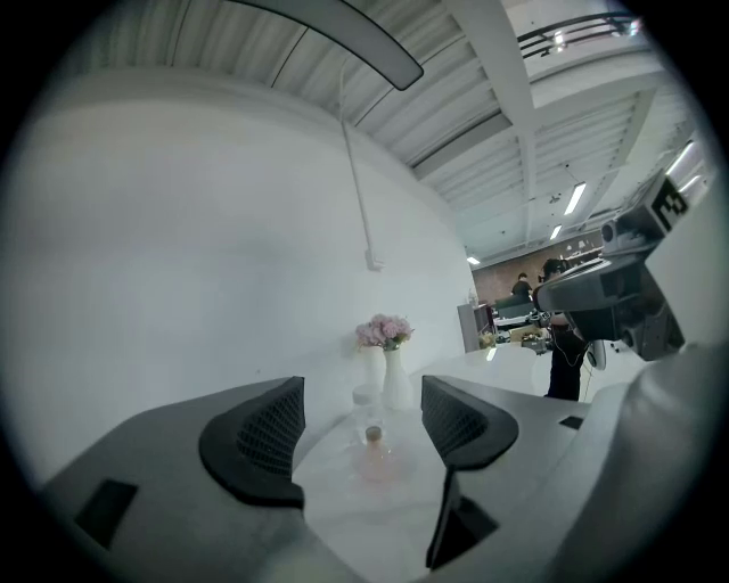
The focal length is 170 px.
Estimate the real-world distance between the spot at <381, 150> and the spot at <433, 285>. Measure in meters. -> 1.30 m
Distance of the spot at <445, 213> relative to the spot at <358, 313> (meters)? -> 2.22 m
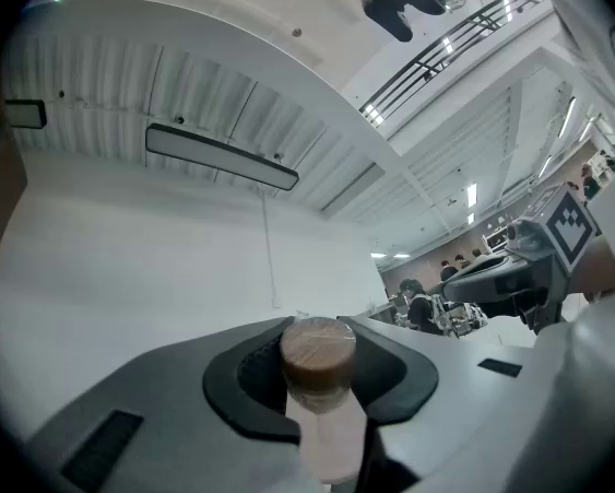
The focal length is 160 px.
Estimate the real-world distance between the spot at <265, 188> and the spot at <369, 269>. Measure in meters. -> 2.07 m
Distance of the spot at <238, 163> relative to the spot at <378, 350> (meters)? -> 1.33 m
